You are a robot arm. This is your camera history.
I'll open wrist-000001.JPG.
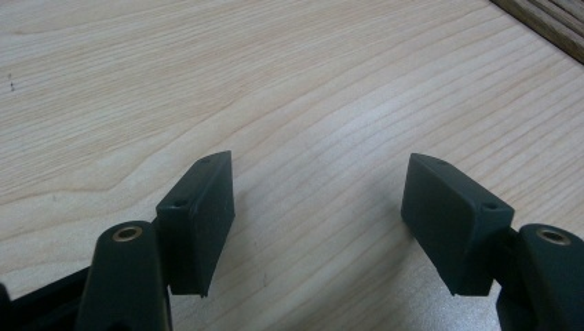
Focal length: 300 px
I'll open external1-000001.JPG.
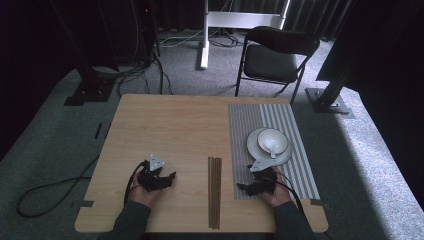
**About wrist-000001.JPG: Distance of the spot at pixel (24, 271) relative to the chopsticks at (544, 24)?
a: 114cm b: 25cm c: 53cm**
b: 25cm

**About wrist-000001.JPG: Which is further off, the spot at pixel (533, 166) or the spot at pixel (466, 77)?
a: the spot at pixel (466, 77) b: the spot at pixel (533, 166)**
a: the spot at pixel (466, 77)

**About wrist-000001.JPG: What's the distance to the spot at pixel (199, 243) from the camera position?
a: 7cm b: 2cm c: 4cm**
a: 7cm

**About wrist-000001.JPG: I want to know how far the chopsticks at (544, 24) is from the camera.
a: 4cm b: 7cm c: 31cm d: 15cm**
d: 15cm

